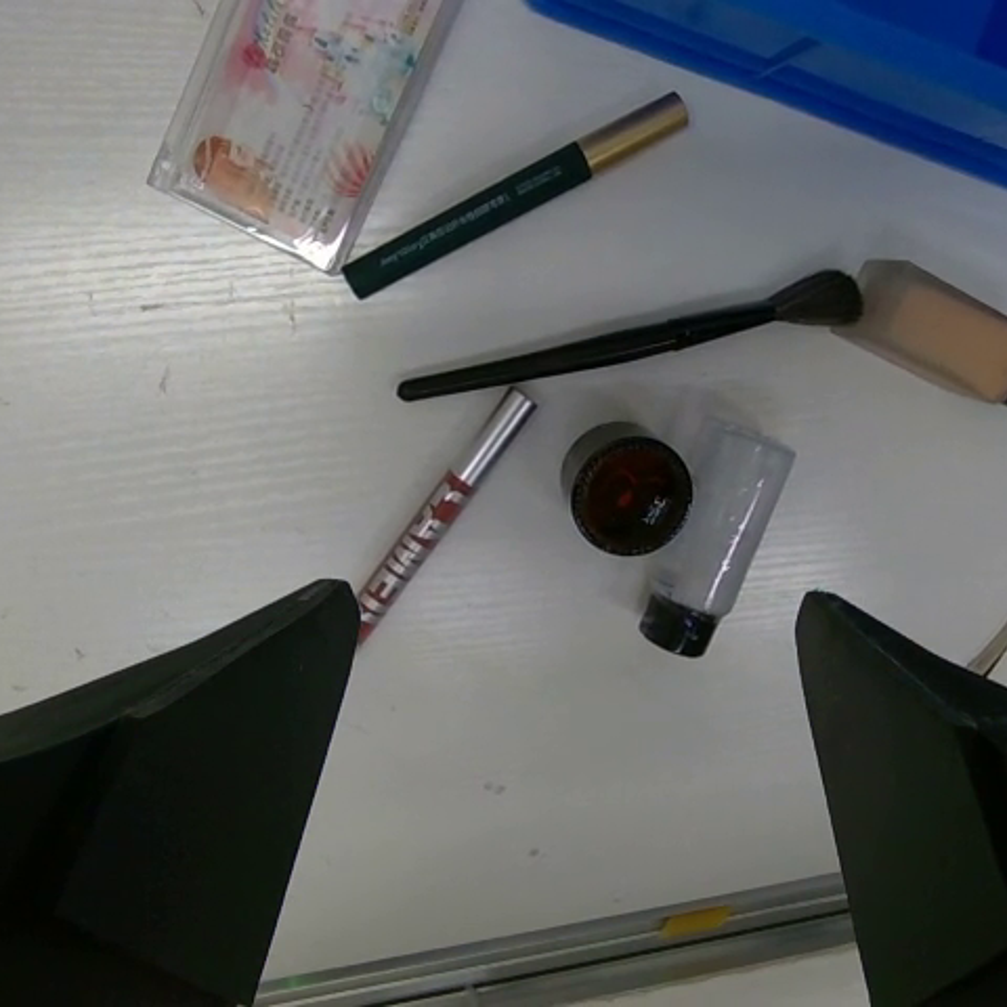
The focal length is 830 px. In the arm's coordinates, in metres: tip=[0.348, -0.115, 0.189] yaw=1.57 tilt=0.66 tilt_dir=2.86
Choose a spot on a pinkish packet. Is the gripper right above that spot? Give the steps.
Pinkish packet: at (303, 89)
Going straight down, the gripper lands at: (496, 444)
Error right in the picture ≈ -0.059 m
Error up in the picture ≈ 0.117 m
Picture right, in the arm's axes = (cos(yaw), sin(yaw)) = (cos(1.57), sin(1.57)) = (0.001, 1.000)
Picture up, in the arm's axes = (-sin(yaw), cos(yaw)) = (-1.000, 0.001)
Move = error right × picture right + error up × picture up = -0.059 × (0.001, 1.000) + 0.117 × (-1.000, 0.001) = (-0.117, -0.059) m
New position = tip + move = (0.348, -0.115) + (-0.117, -0.059) = (0.231, -0.174) m
Distance to move = √((-0.117)² + (-0.059)²) = 0.131 m
Lined up (within 0.02 m)? 0.131 ≥ 0.02, so no
